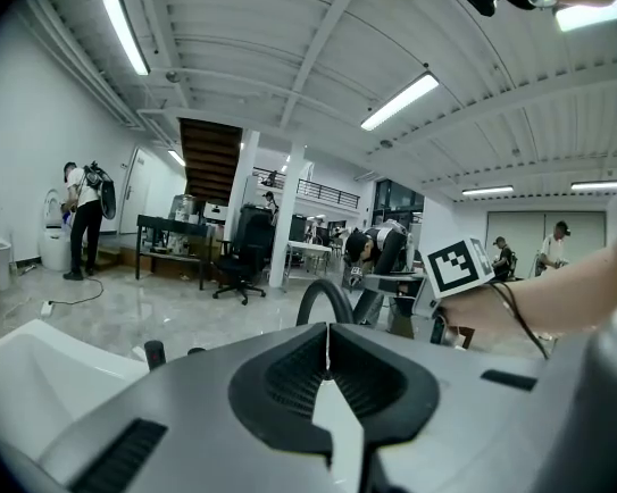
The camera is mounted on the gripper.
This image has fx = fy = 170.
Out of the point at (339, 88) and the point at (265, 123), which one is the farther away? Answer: The point at (265, 123)
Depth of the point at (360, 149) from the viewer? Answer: About 322 centimetres
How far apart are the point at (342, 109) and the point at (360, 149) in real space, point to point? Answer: About 122 centimetres
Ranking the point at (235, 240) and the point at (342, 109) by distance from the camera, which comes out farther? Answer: The point at (235, 240)
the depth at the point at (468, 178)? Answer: About 282 centimetres
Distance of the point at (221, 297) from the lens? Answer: About 214 centimetres
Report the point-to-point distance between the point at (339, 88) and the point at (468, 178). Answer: About 353 centimetres
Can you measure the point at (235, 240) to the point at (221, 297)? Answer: About 136 centimetres
